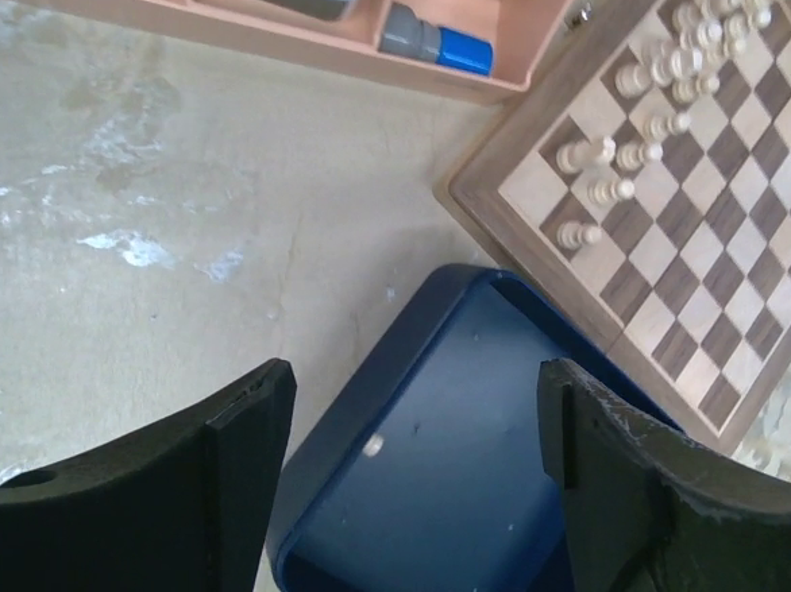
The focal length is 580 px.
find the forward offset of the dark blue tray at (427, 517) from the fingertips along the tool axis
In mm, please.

42 mm

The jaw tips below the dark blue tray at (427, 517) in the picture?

No

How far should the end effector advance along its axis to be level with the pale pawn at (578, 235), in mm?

159 mm

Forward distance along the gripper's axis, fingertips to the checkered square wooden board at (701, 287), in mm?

170 mm

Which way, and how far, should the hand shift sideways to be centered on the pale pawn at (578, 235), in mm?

Right 79 mm

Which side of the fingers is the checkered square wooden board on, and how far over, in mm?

Right 172 mm

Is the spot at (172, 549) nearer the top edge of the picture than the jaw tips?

No

